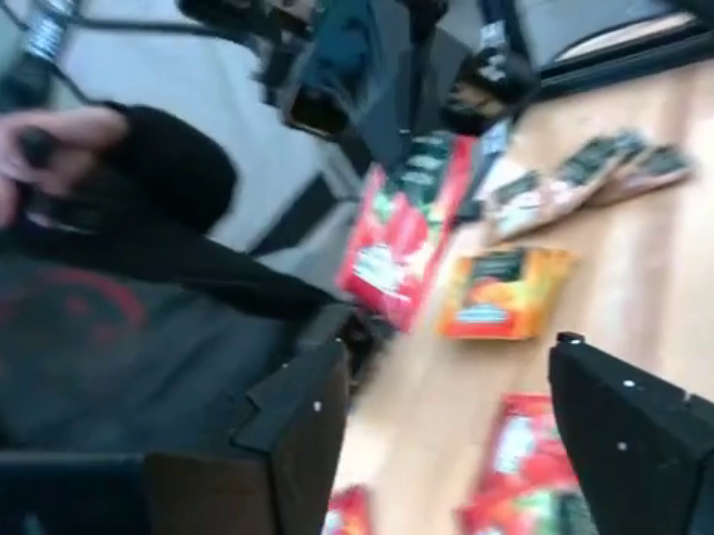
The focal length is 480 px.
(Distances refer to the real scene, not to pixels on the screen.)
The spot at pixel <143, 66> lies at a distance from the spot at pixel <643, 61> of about 215.7 centimetres.
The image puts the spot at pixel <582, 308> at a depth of 29.9 centimetres.
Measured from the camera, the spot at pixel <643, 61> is 49.9 centimetres away.
